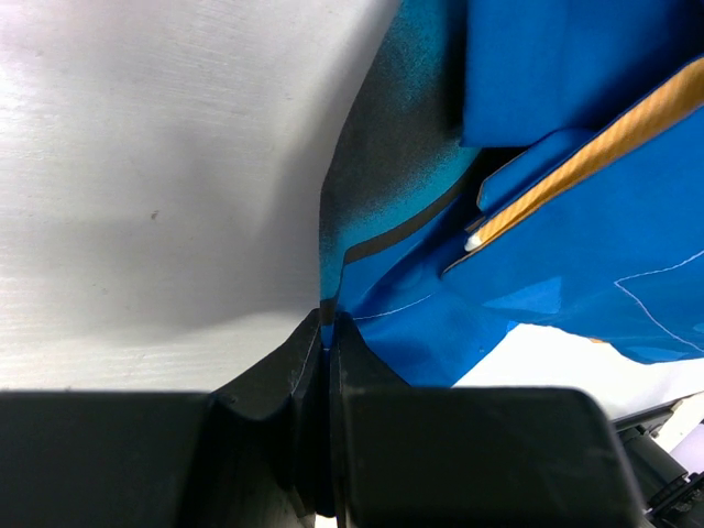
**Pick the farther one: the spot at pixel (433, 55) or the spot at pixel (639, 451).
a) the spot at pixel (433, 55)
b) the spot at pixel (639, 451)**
b)

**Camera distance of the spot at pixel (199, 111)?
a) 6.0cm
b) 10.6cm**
b)

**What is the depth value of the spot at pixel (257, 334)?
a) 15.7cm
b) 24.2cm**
a)

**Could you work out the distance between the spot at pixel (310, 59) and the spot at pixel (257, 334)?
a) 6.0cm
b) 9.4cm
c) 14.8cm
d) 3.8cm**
b)

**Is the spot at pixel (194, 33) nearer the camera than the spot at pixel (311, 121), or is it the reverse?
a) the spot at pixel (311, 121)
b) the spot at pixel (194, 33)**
b)

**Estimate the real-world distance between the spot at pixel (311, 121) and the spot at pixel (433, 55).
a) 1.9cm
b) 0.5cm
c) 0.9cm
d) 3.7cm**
d)

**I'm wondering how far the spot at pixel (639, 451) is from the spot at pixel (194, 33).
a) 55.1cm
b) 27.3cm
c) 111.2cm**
a)

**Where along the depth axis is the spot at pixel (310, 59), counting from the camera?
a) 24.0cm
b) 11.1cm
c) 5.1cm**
b)

